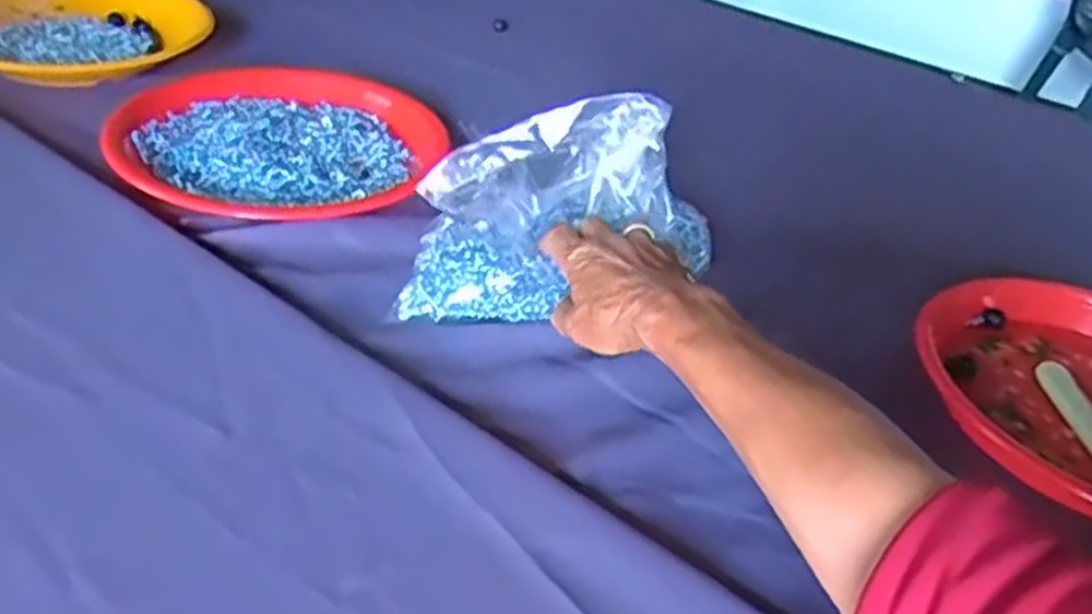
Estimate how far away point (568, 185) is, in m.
0.532
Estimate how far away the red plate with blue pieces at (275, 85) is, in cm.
71.8
